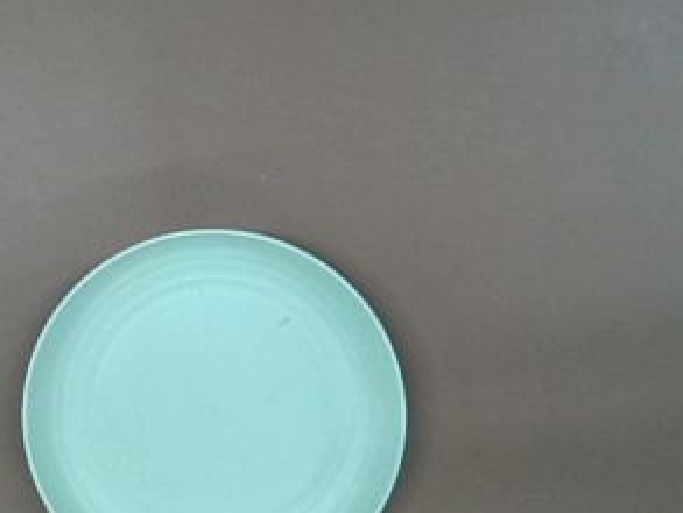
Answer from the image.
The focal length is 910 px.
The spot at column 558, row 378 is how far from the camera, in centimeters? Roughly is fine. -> The range from the camera to the spot at column 558, row 378 is 57 centimetres.
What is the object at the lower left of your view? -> It is a round plate.
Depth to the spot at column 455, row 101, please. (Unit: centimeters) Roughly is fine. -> The spot at column 455, row 101 is at a depth of 55 centimetres.
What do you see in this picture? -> I see a pale green plate on a plain brownish surface.
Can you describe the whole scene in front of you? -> A round, mint-green plate sits on a plain grey-brown surface, with its bottom edge cut off by the frame. The plate has nothing on it apart from a tiny dark mark. The rest of the surface is bare.
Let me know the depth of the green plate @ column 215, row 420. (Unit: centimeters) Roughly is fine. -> The green plate @ column 215, row 420 appears at a camera distance of 55 centimetres.
